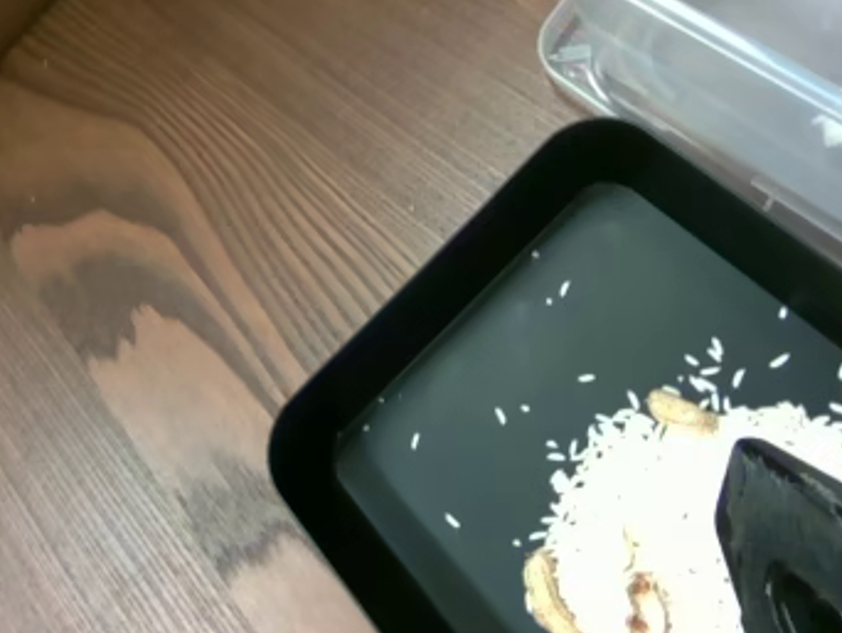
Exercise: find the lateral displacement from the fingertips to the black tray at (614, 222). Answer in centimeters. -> 11.0 to the right
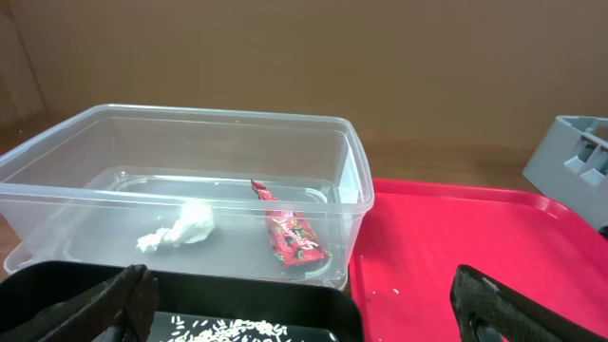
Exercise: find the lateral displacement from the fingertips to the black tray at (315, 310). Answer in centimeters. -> 1.0 to the right
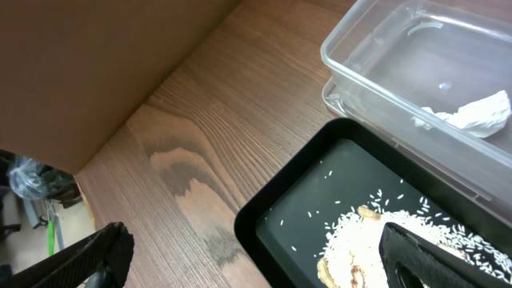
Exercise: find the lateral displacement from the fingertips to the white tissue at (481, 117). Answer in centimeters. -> 21.7 to the right
